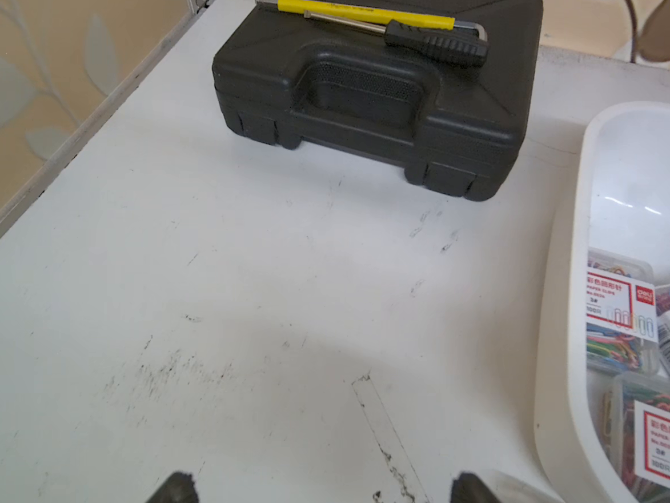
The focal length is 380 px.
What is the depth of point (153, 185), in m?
0.311
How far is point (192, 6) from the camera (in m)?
0.501
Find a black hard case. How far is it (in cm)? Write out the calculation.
Location: (312, 82)
Edges: (223, 45), (529, 100)
Size in the image = √((529 - 223)² + (100 - 45)²) = 311 px
True size ≈ 22.4 cm
Depth = focal length × true size / size in the image = 380 × 22.4 / 311 = 27.4 cm
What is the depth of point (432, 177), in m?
0.286
